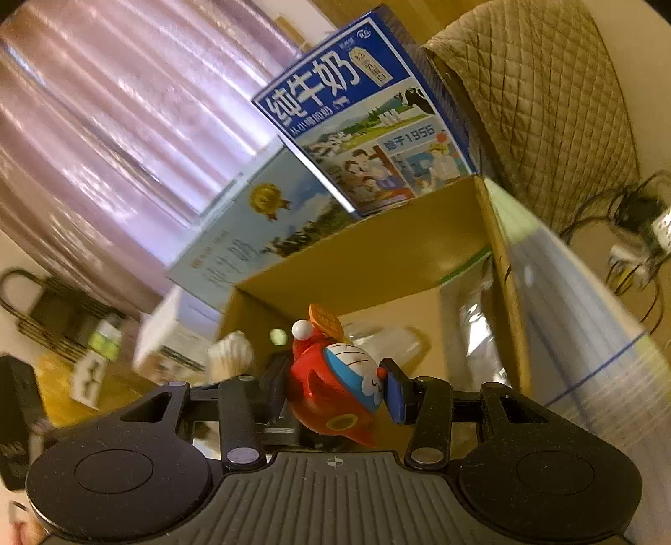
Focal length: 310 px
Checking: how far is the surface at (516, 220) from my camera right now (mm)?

Approximately 332mm.

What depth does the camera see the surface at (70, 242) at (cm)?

Approximately 130.0cm.

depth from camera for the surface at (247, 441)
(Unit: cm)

Approximately 6.3cm.

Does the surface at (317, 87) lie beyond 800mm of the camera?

No.

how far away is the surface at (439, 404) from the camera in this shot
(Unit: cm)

Approximately 7.8cm.

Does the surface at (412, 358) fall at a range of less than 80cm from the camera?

Yes.

